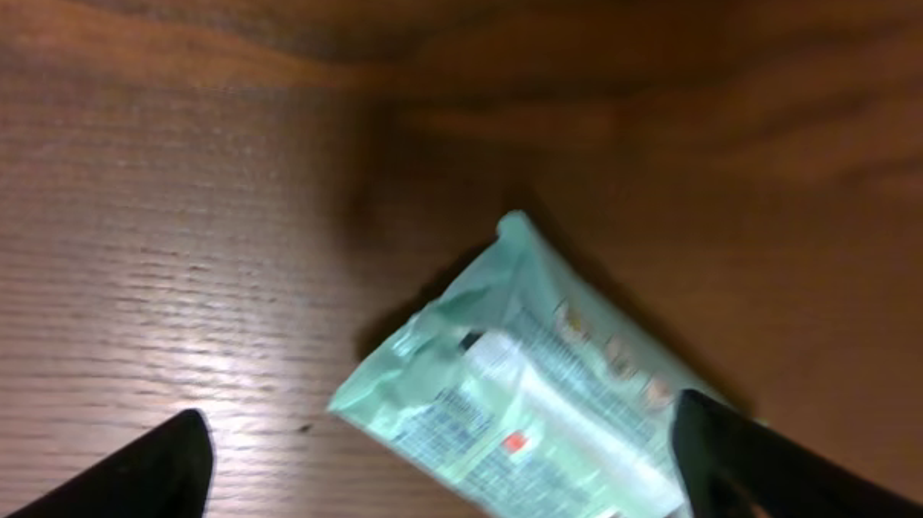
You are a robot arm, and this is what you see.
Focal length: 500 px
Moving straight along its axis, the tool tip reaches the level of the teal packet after 0.041 m.
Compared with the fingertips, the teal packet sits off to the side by 0.025 m right.
